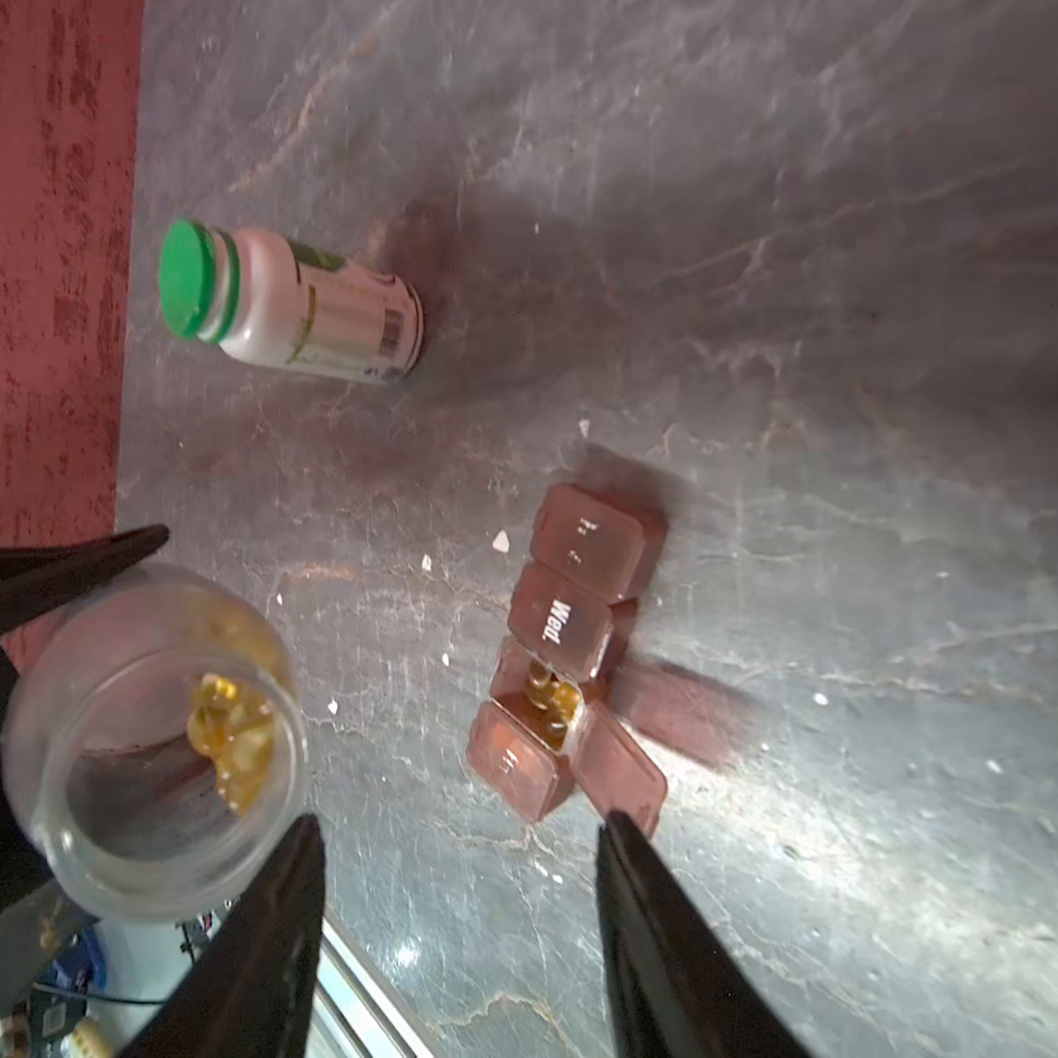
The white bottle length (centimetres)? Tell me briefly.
Maybe 11.2 centimetres.
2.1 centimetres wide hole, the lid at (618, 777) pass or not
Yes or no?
no
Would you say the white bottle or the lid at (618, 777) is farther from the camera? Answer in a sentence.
The white bottle sits farther back.
